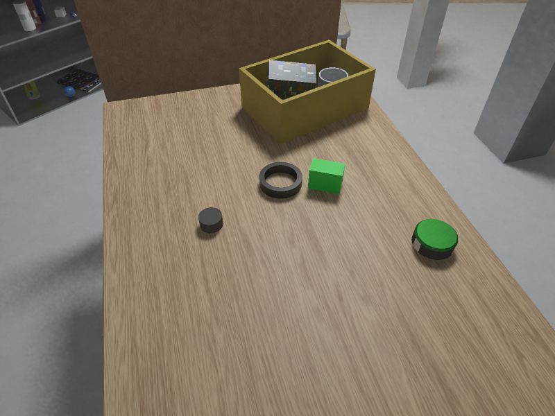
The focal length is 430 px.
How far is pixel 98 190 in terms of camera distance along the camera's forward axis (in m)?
1.896

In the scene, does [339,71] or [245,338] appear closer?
[245,338]

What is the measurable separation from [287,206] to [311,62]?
1.693 feet

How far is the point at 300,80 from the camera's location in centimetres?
108.6

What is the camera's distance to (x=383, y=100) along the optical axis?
7.856ft

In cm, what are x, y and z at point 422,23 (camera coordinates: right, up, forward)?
(74.3, 94.6, 220.9)

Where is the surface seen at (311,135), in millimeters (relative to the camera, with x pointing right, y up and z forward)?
(88, 191, 1131)

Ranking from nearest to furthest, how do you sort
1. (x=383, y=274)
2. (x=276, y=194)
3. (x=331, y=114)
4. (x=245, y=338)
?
1. (x=245, y=338)
2. (x=383, y=274)
3. (x=276, y=194)
4. (x=331, y=114)

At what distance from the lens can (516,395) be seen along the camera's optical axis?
67.5cm

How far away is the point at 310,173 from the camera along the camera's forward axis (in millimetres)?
961

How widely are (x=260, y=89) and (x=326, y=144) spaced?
0.216m

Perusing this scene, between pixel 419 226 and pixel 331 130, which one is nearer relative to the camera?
pixel 419 226

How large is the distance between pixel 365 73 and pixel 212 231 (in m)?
0.586

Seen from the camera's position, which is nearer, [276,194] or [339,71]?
[276,194]

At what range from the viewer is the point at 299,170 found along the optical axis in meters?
1.001

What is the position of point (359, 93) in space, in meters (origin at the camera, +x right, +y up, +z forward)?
(0.219, 0.308, 1.155)

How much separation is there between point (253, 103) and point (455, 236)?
0.608 metres

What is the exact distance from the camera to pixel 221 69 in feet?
4.665

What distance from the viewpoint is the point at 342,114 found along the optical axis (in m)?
1.172

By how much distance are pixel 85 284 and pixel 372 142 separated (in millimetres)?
1135

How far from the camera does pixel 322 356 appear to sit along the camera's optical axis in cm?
71.8

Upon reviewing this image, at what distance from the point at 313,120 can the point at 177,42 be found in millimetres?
526

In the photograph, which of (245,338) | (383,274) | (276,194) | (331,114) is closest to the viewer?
(245,338)
